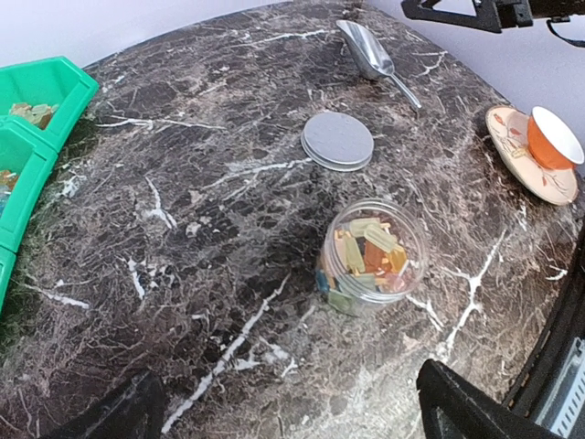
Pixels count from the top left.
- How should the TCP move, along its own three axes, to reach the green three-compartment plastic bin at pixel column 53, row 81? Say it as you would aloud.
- left by thirty-one centimetres, up by thirteen centimetres and forward by thirty centimetres
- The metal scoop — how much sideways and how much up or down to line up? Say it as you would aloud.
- right by twelve centimetres and up by thirteen centimetres
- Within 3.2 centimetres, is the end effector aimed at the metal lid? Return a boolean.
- false
